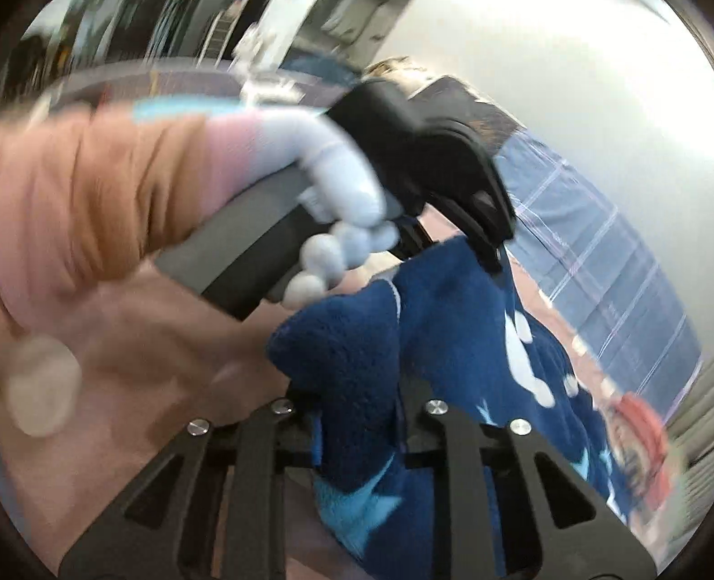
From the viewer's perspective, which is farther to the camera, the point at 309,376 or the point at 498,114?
the point at 498,114

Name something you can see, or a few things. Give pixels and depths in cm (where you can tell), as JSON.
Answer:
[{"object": "pink sheet", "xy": [130, 340], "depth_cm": 11.3}, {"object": "garment", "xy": [448, 340]}, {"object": "plaid cover", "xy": [606, 268]}]

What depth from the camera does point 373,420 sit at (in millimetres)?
82

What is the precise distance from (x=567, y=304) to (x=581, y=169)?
2.022 feet

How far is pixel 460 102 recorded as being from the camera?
39.34 inches

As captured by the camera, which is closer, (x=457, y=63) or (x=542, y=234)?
(x=542, y=234)

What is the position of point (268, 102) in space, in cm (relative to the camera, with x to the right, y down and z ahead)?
(-18.5, -38.8, 46.4)

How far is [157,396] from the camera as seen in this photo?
10.4 centimetres

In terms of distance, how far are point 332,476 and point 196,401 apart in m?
0.08

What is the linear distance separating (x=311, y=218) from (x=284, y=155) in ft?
0.09

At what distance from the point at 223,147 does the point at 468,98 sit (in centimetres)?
135.7

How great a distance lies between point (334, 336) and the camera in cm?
8.3

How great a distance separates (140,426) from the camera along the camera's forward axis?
89 mm

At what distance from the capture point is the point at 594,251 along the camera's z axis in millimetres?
761

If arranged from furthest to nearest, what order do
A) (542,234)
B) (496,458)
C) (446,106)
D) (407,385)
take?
(446,106) > (542,234) > (407,385) > (496,458)

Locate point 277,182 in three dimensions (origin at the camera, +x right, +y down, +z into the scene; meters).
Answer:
(-0.030, -0.041, 0.098)

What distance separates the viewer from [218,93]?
388mm

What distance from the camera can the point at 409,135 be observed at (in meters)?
0.12
